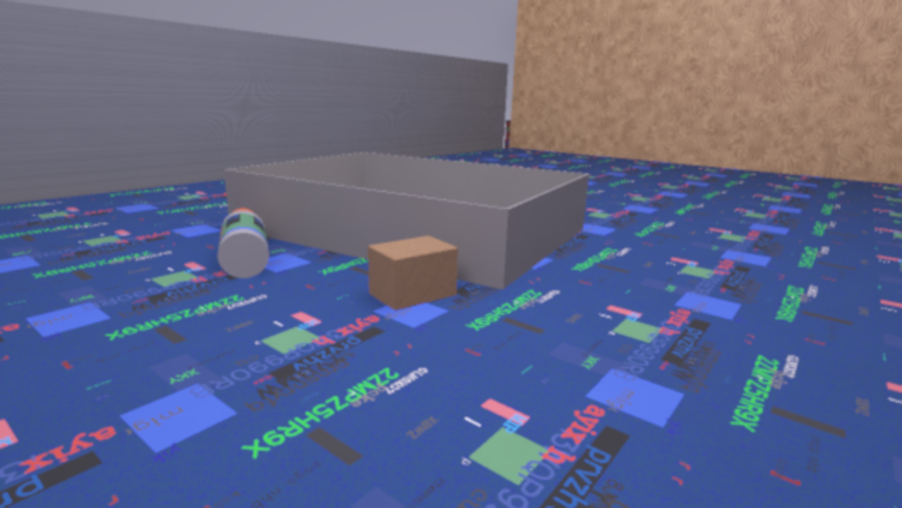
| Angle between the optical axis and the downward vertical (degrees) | 73 |
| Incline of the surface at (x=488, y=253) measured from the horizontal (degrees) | 90 |
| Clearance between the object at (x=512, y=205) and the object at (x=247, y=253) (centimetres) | 0.9 |
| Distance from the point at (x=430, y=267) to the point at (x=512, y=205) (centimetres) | 32.0 |
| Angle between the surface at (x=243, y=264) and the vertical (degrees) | 0 |
